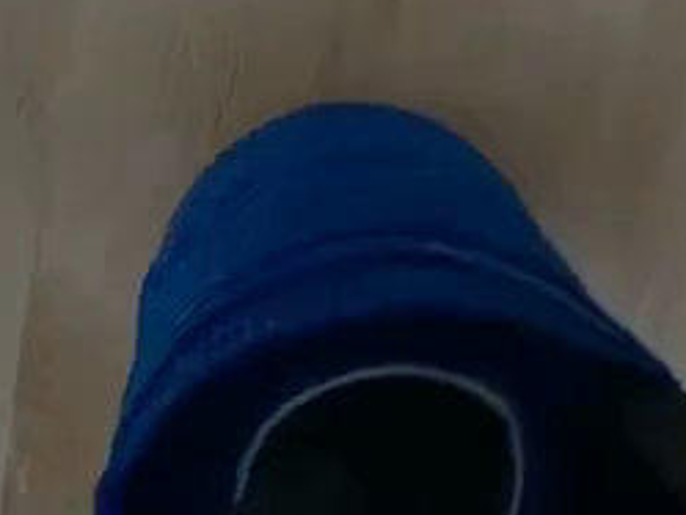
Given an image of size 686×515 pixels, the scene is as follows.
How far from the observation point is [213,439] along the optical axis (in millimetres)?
83

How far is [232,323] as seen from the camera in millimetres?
84

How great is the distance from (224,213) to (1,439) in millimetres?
66

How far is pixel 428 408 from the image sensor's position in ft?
0.260

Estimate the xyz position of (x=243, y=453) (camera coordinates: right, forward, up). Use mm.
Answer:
(-9, 83, -18)

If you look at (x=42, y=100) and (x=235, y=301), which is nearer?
(x=235, y=301)

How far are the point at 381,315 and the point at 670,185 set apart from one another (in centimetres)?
6.8

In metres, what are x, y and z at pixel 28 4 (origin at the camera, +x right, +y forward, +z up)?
(-0.042, 0.122, 0.034)

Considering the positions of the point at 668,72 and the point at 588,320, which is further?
the point at 668,72

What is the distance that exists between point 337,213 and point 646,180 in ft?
0.184

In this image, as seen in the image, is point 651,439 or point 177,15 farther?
point 177,15

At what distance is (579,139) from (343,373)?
0.062m

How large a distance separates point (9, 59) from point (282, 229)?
0.056 meters

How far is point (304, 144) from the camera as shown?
114 mm

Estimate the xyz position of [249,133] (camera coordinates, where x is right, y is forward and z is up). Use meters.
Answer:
(-0.013, 0.127, 0.018)

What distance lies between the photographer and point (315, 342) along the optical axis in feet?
0.262

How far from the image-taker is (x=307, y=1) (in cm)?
12.0

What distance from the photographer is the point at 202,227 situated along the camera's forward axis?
11.1cm

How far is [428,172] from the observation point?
0.347 feet

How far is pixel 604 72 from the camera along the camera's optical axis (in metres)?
0.122
